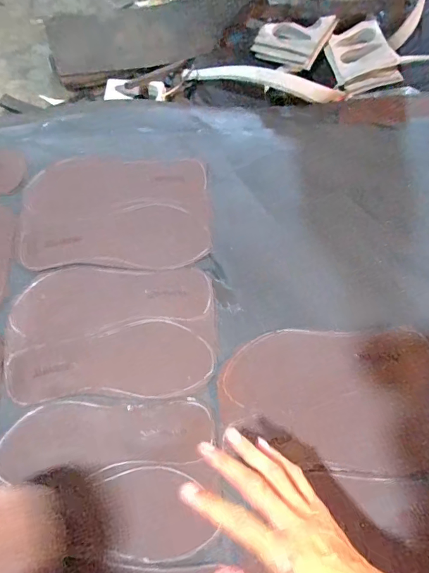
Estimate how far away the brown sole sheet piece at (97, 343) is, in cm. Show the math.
Opposite edges: (5, 338), (216, 327)
Actual size: about 26.9 cm
Size in pixels = sqrt((216 - 5)^2 + (338 - 327)^2) = 211 px
Focal length: about 430 px
Depth = focal length * actual size / size in pixels = 430 * 26.9 / 211 = 54.8 cm
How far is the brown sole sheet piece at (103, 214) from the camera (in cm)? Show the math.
Opposite edges: (19, 216), (210, 215)
Actual size: about 26.5 cm
Size in pixels = sqrt((210 - 19)^2 + (216 - 215)^2) = 191 px
Depth = focal length * actual size / size in pixels = 430 * 26.5 / 191 = 59.7 cm
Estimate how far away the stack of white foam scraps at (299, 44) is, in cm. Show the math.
Opposite edges: (250, 49), (329, 39)
Actual size: about 13.9 cm
Size in pixels = sqrt((329 - 250)^2 + (49 - 39)^2) = 80 px
Depth = focal length * actual size / size in pixels = 430 * 13.9 / 80 = 74.7 cm
